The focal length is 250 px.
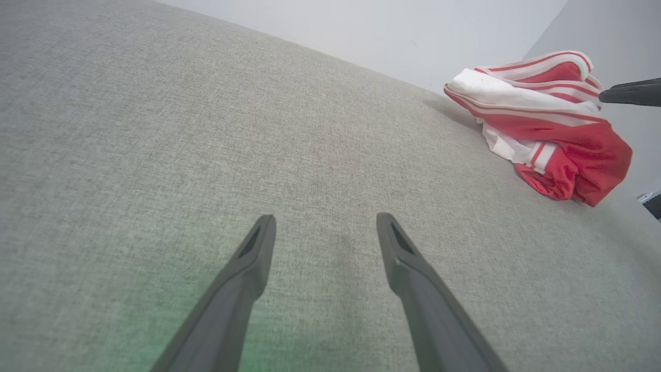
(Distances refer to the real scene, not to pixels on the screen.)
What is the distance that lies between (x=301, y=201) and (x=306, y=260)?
35mm

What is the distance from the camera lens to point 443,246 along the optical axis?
160 millimetres

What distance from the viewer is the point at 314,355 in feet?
0.349

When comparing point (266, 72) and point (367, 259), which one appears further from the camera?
point (266, 72)

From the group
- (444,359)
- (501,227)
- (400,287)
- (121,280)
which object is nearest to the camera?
(444,359)

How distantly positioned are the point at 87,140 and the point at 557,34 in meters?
0.827

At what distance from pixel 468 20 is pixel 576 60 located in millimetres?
330

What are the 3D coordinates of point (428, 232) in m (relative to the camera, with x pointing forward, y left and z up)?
(0.163, -0.065, -0.035)

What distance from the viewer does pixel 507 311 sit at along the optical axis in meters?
0.147

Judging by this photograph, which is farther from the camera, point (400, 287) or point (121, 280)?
point (121, 280)

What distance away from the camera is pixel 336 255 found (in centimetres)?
13.4

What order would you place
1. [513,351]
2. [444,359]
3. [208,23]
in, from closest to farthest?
1. [444,359]
2. [513,351]
3. [208,23]

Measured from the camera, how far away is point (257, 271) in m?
0.079

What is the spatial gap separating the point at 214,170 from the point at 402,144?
0.149 metres

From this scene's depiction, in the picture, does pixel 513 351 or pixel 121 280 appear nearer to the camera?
pixel 121 280

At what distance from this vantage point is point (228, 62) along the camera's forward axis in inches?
8.79

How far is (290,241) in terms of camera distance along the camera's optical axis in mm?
132

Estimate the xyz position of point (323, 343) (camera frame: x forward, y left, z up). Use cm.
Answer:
(11.0, 0.2, -7.2)

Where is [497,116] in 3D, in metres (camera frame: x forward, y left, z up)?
(0.266, -0.180, 0.066)

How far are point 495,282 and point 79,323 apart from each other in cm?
20.9

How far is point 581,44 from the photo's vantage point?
1.832 feet

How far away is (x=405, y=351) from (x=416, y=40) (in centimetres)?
58.6

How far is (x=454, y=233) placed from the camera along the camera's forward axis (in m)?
0.170
